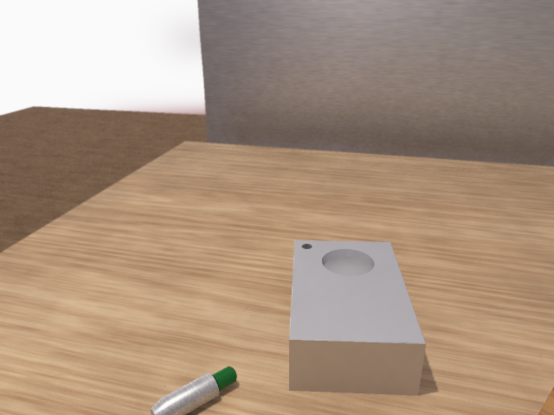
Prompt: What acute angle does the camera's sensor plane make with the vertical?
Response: 24°

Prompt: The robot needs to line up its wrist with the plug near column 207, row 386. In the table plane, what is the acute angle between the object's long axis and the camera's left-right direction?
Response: 38°

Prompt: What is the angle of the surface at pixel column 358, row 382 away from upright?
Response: 0°

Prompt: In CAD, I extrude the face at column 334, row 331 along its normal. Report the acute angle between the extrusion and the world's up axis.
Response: 0°

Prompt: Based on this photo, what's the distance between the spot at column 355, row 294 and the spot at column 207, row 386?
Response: 10 cm

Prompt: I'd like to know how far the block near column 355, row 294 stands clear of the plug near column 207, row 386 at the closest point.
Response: 3 cm

